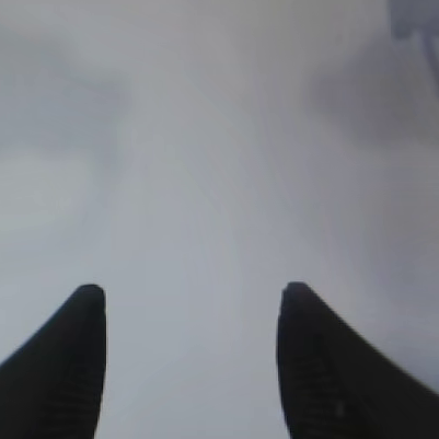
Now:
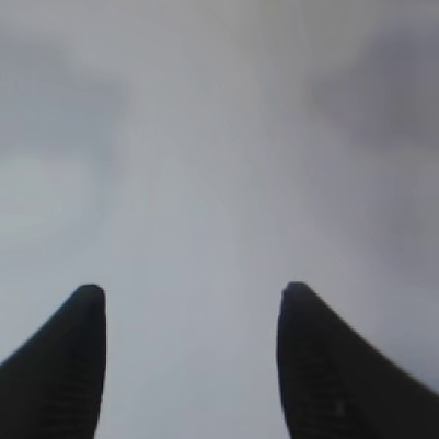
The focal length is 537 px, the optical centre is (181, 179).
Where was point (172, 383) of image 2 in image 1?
[173, 380]
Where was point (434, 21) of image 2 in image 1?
[436, 14]
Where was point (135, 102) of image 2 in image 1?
[134, 96]
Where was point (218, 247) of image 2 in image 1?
[219, 243]
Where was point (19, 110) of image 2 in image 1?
[17, 105]
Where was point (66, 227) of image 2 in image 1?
[65, 223]
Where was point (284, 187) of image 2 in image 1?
[285, 182]
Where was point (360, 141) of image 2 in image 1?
[362, 136]
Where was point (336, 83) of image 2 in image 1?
[338, 77]
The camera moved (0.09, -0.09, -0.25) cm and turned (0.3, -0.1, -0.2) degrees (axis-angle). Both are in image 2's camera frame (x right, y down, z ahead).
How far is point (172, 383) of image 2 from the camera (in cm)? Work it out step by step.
In image 1: (173, 380)
Lens distortion: small
Corrected for the turn = (173, 380) rotated by (-0.3, 0.1, 0.2) degrees = (173, 383)
Shift in x = 173 − 172 = 1 px, too small to triangulate
Depth ≈ 32.5 cm
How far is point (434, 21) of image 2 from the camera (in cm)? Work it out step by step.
In image 1: (436, 14)
Lens distortion: small
Corrected for the turn = (436, 14) rotated by (-0.3, 0.1, 0.2) degrees = (437, 18)
Shift in x = 437 − 434 = 3 px, too small to triangulate
Depth ≈ 32.8 cm
